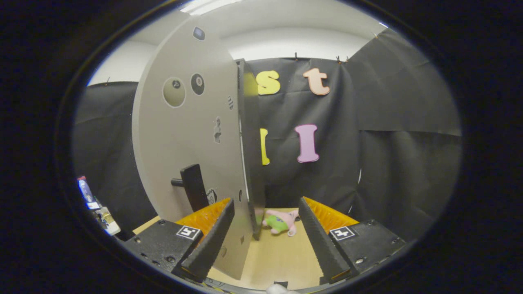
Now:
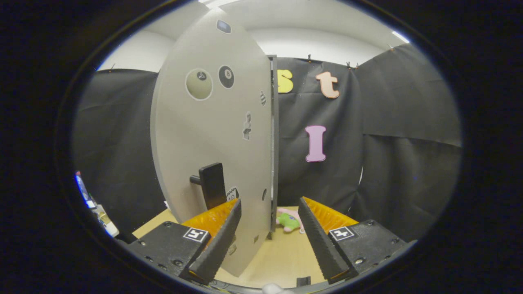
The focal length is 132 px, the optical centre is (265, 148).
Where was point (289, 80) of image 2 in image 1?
[276, 80]
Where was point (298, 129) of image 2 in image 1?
[288, 129]
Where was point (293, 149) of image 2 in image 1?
[284, 150]
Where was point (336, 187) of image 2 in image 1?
[333, 187]
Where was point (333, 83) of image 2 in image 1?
[322, 79]
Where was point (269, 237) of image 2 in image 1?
[256, 238]
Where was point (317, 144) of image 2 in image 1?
[308, 144]
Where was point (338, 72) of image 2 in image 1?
[327, 67]
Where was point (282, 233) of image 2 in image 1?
[270, 235]
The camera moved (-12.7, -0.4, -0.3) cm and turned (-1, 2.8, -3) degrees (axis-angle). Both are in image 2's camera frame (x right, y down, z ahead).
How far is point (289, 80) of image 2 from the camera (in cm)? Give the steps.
Same point in image 1: (276, 80)
Lens distortion: too large to triangulate
Depth ≈ 98.7 cm
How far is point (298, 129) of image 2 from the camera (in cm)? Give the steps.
Same point in image 1: (288, 129)
Lens distortion: small
Corrected for the turn = (288, 129) rotated by (1, -2.8, 3) degrees = (282, 128)
Shift in x = 282 - 298 = -16 px
Pixels from centre = 282 - 265 = 17 px
Depth = (focal length * move right - pixels from centre * move ahead) / shift = (132 * (-12.7) - 17 * (-0.3)) / (-16) = (-1676.4 - (-5.1)) / (-16) = -1671.3 / (-16) = 104.5 cm
